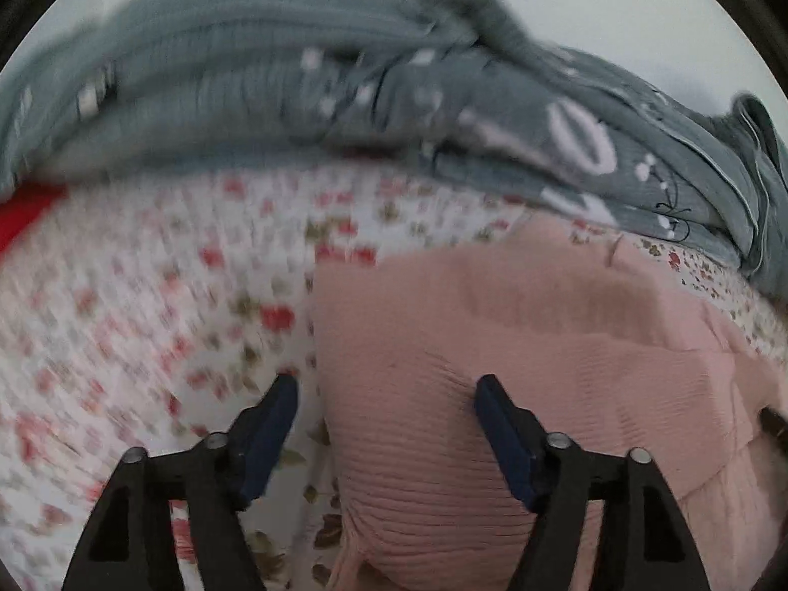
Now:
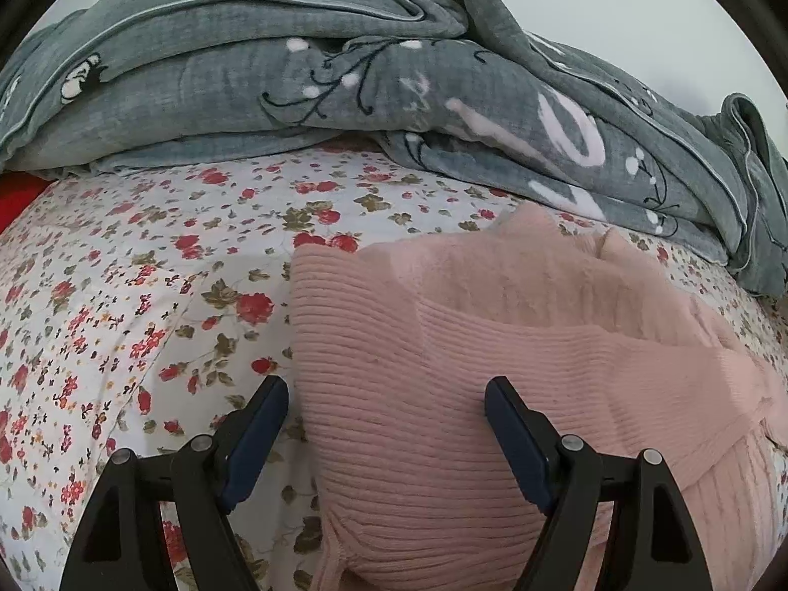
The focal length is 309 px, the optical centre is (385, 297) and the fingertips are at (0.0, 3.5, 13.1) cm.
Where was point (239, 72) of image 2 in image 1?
[255, 89]
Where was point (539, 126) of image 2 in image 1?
[550, 135]
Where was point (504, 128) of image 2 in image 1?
[516, 138]
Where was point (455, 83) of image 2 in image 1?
[467, 95]
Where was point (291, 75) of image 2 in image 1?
[307, 91]
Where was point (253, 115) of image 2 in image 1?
[271, 130]
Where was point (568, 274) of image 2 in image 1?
[577, 283]
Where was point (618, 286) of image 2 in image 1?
[626, 295]
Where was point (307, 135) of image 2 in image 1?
[324, 147]
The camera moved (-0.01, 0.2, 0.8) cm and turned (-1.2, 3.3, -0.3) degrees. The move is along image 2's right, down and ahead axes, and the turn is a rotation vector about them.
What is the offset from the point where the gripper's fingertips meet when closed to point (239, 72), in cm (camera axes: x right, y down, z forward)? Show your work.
Match in image 1: (255, 89)
Lens distortion: too large to triangulate
Depth ~ 19.0 cm
Right of the camera ~ -12.6 cm
Down from the camera ~ -19.5 cm
Offset = (right, down, depth) - fingertips = (-12.6, -19.5, 19.0) - (0.0, 3.5, 13.1) = (-12.6, -23.0, 5.9) cm
Is that point where the fingertips would close? no
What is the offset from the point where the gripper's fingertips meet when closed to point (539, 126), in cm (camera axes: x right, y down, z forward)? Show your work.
Match in image 1: (550, 135)
Lens distortion: too large to triangulate
Depth ~ 21.7 cm
Right of the camera ~ 13.6 cm
Down from the camera ~ -15.2 cm
Offset = (right, down, depth) - fingertips = (13.6, -15.2, 21.7) - (0.0, 3.5, 13.1) = (13.6, -18.7, 8.6) cm
Is that point where the fingertips would close? no
